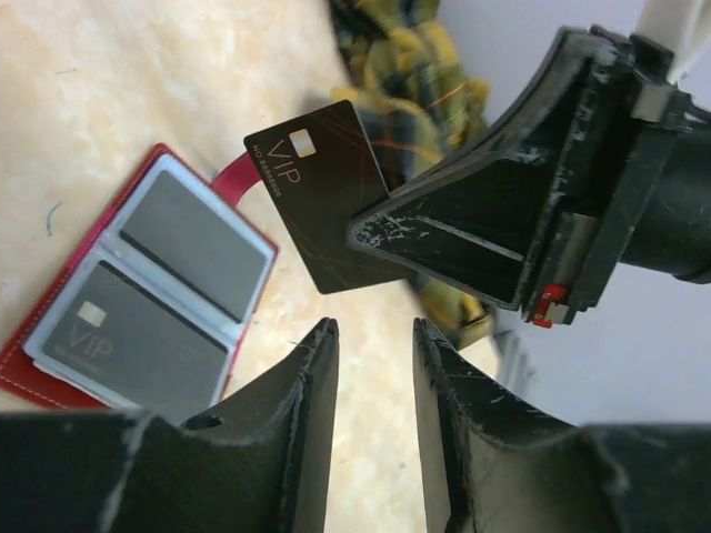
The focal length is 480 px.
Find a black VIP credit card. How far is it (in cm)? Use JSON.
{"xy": [312, 154], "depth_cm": 20.7}
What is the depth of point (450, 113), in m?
0.501
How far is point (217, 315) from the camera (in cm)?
27.5
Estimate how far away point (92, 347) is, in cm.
21.1
